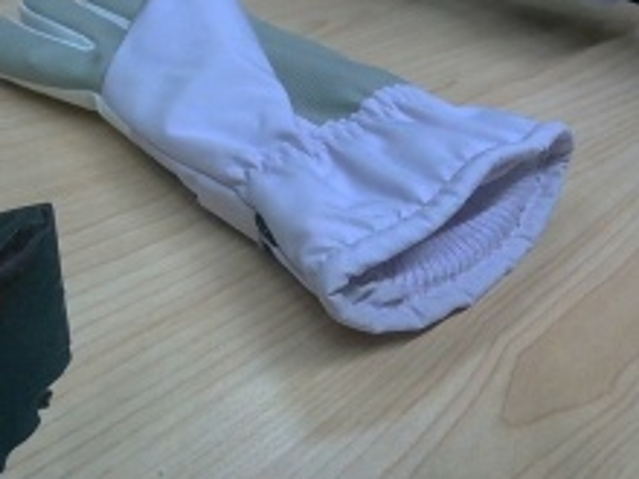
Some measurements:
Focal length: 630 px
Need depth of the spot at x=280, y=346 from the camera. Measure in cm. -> I'd estimate 16.9 cm.
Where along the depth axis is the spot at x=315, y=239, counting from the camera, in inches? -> Looks like 6.3 in.
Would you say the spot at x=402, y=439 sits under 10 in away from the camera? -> Yes.
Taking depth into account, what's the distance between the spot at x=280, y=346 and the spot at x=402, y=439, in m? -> Looks like 0.040 m.
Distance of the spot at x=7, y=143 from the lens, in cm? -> The spot at x=7, y=143 sits about 23.2 cm away.
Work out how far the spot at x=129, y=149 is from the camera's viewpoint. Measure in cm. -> Its depth is about 23.7 cm.
